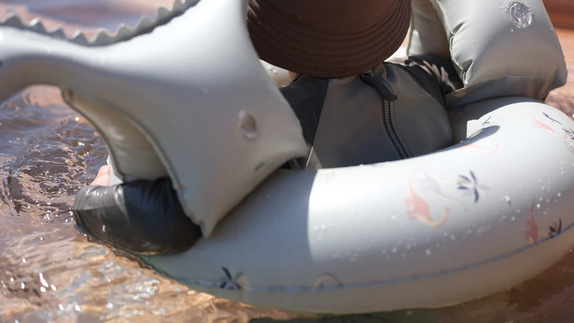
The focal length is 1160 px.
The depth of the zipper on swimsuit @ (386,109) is 1078 mm.
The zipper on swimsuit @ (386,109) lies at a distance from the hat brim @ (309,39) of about 111 mm.
